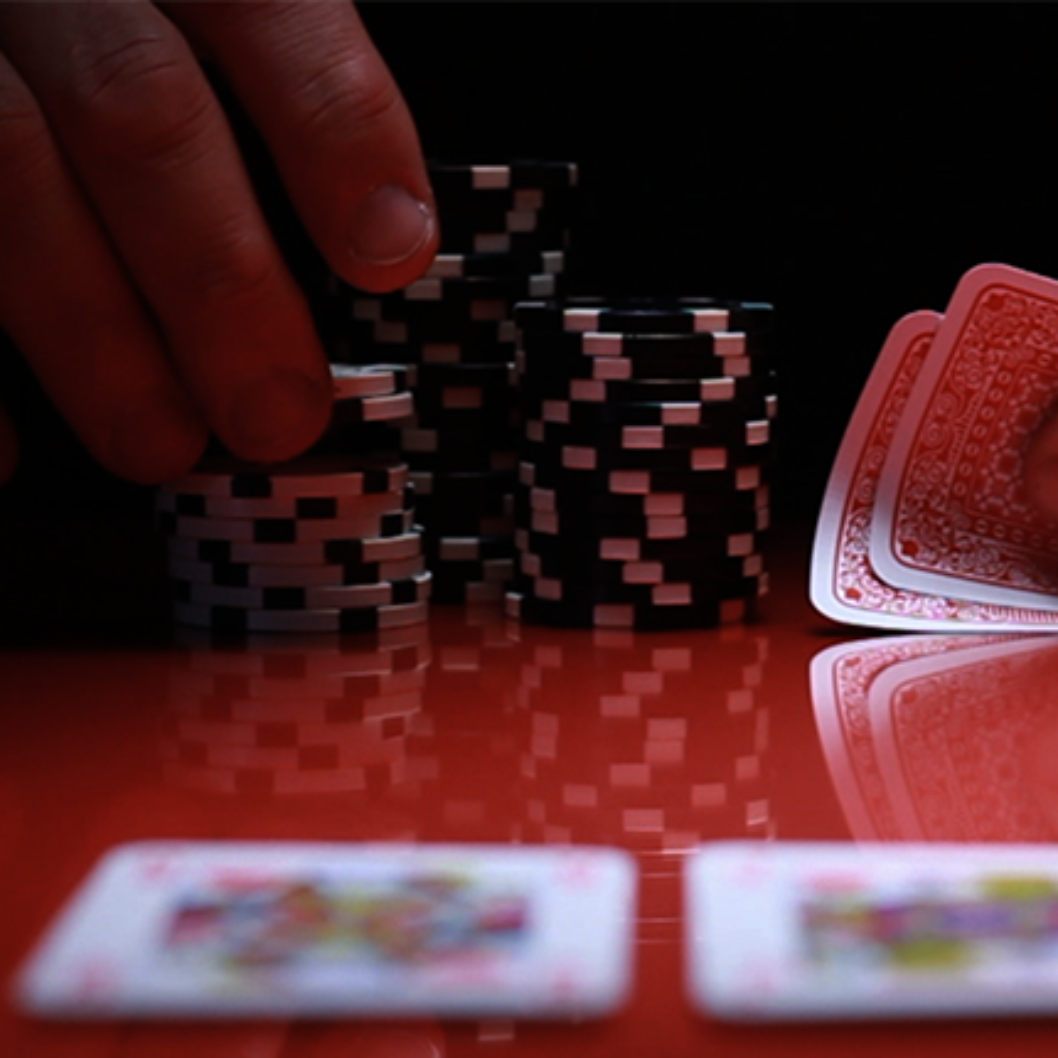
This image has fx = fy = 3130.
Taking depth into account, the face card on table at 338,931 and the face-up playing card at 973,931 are 8cm apart.
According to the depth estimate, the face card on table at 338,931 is 41cm from the camera.
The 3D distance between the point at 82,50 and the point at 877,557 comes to 18cm.
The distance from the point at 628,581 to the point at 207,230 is 11cm.
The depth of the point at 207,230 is 55cm.
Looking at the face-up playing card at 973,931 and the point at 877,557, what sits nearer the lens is the face-up playing card at 973,931.
